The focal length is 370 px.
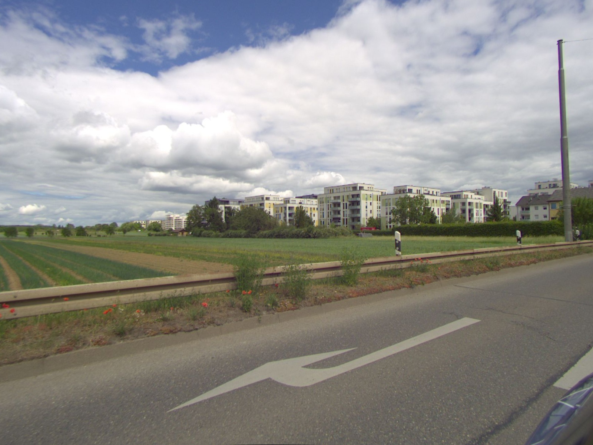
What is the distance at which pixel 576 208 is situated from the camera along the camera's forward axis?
2239 centimetres

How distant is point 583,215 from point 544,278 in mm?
16118

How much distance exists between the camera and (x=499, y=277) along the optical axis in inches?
399

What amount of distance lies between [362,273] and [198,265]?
21.8 meters

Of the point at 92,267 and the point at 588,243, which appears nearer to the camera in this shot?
the point at 588,243

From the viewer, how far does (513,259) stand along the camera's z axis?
1222cm

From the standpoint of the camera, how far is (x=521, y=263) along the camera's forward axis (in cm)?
1239

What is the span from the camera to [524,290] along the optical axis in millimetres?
8399

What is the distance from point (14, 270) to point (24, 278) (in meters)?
7.84

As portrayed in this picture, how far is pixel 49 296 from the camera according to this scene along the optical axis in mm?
14318

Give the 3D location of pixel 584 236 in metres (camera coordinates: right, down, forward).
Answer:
(16.35, 0.76, 22.05)

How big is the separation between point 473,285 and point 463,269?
39.1 inches

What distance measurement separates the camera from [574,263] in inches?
555

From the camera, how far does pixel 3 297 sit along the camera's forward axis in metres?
14.4

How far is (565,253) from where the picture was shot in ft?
52.0

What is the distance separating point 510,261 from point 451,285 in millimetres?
4623

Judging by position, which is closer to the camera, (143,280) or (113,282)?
(113,282)

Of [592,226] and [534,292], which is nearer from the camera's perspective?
[534,292]

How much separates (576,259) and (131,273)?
22.0 meters

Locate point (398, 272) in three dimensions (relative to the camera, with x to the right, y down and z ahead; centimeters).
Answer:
(231, 109, 859)

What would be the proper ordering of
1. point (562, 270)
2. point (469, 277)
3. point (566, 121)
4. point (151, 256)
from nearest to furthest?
point (469, 277) → point (562, 270) → point (566, 121) → point (151, 256)

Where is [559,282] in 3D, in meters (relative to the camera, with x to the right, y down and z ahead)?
(6.54, 1.43, 9.63)

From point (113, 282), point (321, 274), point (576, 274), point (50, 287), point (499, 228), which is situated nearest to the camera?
point (321, 274)
